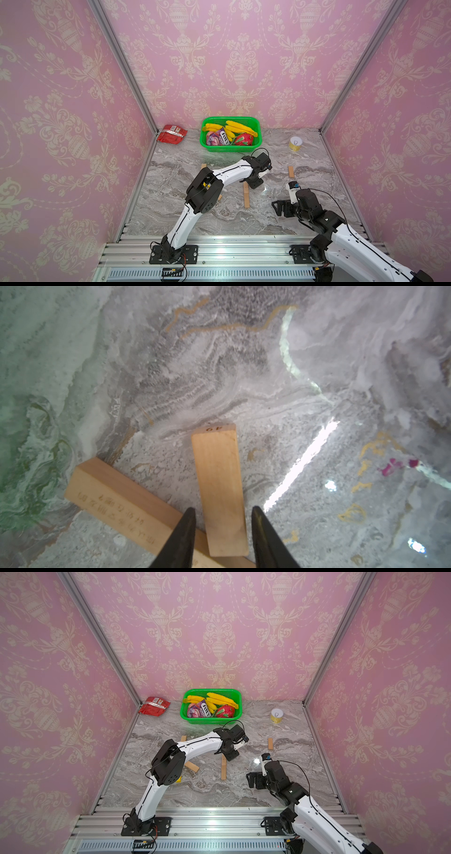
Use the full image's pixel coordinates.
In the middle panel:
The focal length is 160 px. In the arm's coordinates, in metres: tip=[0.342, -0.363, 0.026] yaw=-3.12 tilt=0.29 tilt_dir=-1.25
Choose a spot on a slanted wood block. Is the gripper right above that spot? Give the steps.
Slanted wood block: pixel (217, 481)
Going straight down, the gripper lands at: (223, 514)
Offset right in the picture ≈ -0.003 m
Offset up in the picture ≈ 0.022 m
Picture right, in the arm's axes = (cos(yaw), sin(yaw)) = (cos(-3.12), sin(-3.12)) = (-1.000, -0.022)
Picture up, in the arm's axes = (-sin(yaw), cos(yaw)) = (0.022, -1.000)
Move = offset right × picture right + offset up × picture up = -0.003 × (-1.000, -0.022) + 0.022 × (0.022, -1.000) = (0.003, -0.022) m
Target = tip + move = (0.342, -0.363) + (0.003, -0.022) = (0.345, -0.385) m
Distance to move = √(0.003² + (-0.022)²) = 0.022 m
Lined up (within 0.02 m)? 0.022 ≥ 0.02, so no
